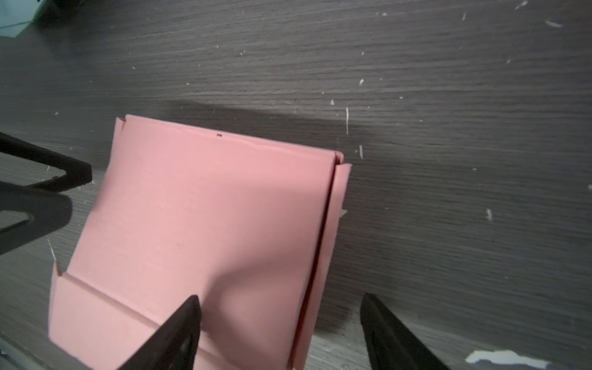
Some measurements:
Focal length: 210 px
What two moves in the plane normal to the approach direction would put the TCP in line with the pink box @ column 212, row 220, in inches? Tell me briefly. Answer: 1.5 inches to the left and 1.0 inches up.
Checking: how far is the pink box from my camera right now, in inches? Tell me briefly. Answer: Roughly 4.2 inches from the viewpoint.
